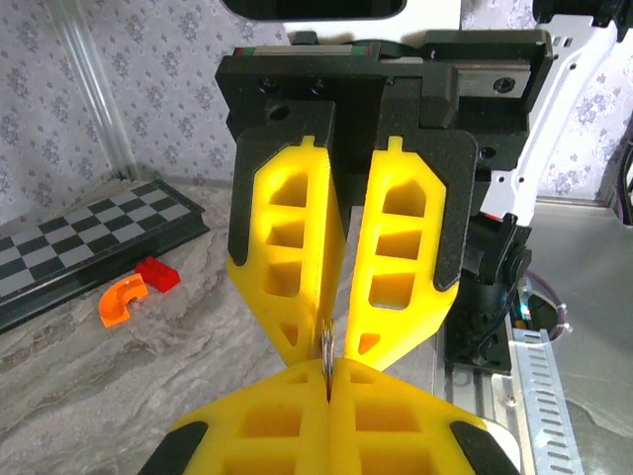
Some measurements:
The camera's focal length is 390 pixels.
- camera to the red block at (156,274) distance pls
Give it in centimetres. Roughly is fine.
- approximately 55 cm
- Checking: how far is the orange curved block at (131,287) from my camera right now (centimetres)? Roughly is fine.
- approximately 54 cm
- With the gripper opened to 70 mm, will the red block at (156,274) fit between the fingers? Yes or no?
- yes
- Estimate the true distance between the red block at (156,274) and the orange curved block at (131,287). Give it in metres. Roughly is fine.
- approximately 0.04 m
